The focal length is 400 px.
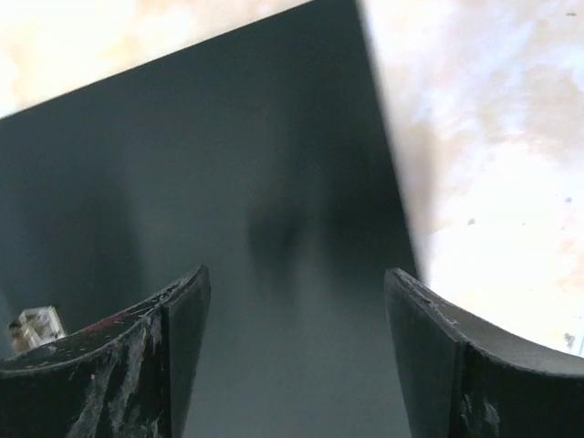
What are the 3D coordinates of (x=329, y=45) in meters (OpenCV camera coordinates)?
(0.016, -0.071, 0.160)

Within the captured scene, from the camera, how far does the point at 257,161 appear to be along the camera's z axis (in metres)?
0.178

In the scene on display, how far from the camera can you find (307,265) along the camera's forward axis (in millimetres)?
182

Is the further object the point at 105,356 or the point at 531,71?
the point at 531,71

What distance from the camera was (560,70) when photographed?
0.139 metres

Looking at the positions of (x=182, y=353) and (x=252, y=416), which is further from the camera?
(x=252, y=416)

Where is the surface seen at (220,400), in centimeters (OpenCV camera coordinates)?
(-3.8, 9.8, 21.2)

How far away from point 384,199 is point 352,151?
0.97 inches

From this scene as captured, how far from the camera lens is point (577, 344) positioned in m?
0.156

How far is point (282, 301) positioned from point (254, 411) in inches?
2.62

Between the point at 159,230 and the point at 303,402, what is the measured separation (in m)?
0.113

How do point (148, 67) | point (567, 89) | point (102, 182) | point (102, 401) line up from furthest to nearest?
point (102, 182) > point (148, 67) > point (567, 89) > point (102, 401)

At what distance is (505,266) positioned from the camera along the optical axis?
0.158 m

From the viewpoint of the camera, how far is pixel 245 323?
198mm

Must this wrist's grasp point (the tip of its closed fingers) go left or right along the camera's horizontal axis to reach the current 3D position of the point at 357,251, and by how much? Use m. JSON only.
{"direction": "right", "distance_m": 0.027}

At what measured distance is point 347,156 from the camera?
0.167 meters

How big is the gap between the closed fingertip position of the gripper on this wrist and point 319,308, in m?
0.043

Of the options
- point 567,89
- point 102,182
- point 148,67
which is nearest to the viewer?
point 567,89

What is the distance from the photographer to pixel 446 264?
0.541 ft

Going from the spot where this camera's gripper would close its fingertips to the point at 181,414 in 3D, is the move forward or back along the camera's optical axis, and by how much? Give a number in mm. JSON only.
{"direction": "back", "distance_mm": 34}

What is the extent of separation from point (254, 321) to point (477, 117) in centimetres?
13.6

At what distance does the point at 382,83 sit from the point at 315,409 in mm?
158

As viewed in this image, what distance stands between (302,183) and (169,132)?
6.8cm

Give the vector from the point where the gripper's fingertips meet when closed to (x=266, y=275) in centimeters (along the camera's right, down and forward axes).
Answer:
(-1.4, 0.5, 4.0)

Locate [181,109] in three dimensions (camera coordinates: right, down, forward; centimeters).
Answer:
(-5.1, -5.0, 18.3)

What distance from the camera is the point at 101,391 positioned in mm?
69

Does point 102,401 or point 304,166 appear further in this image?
point 304,166
